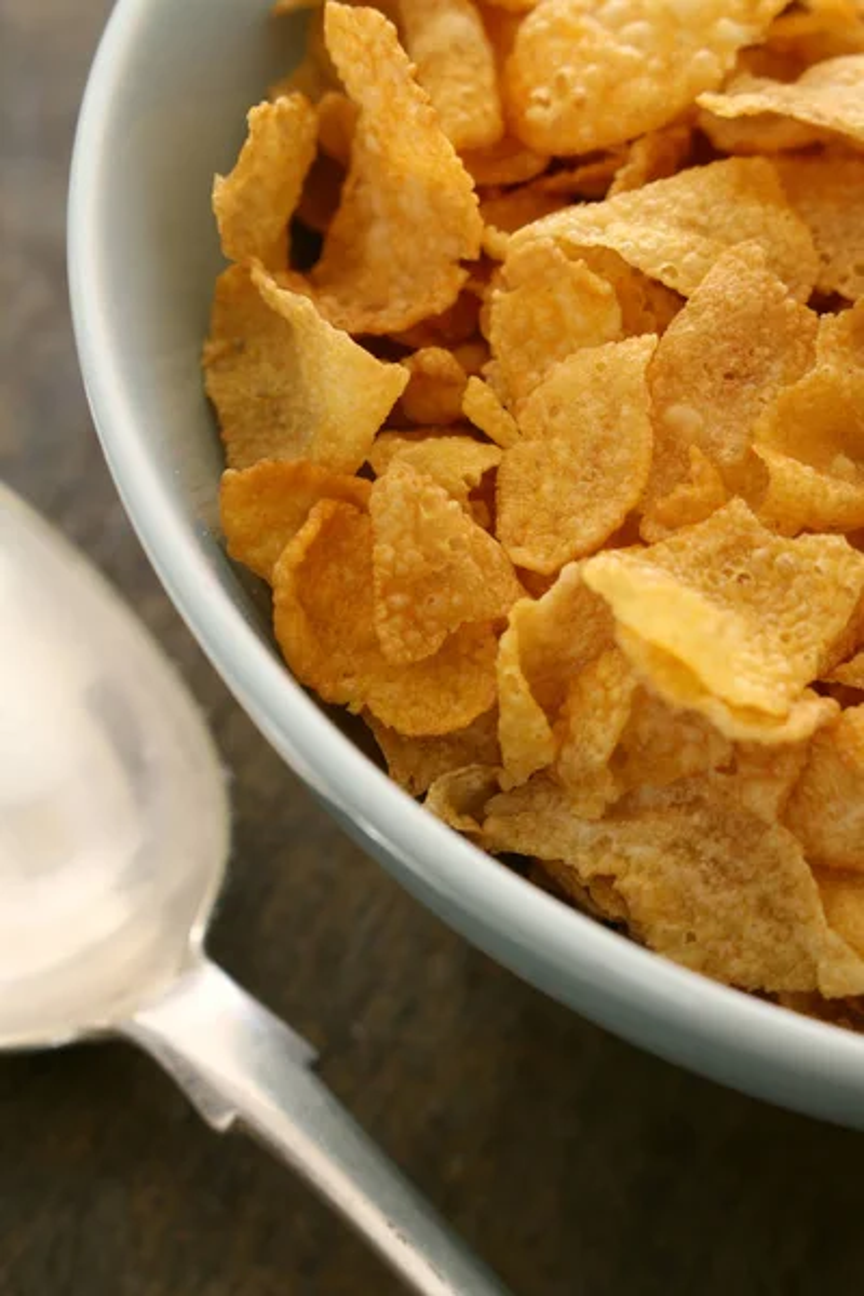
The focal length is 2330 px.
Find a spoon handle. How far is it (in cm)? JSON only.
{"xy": [299, 1122], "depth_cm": 23.7}
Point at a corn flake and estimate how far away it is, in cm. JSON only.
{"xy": [692, 225], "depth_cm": 23.2}
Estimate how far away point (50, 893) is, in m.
0.252
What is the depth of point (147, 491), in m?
0.215
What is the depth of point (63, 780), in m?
0.256
